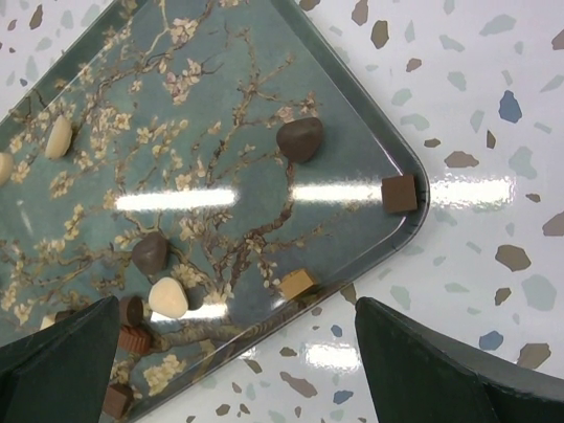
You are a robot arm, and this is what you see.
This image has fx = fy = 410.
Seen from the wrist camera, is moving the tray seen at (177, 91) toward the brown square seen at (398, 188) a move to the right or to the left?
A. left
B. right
B.
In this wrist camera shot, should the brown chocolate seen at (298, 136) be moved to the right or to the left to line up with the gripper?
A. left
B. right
A.
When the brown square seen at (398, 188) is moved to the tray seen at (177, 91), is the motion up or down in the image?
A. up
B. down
A.
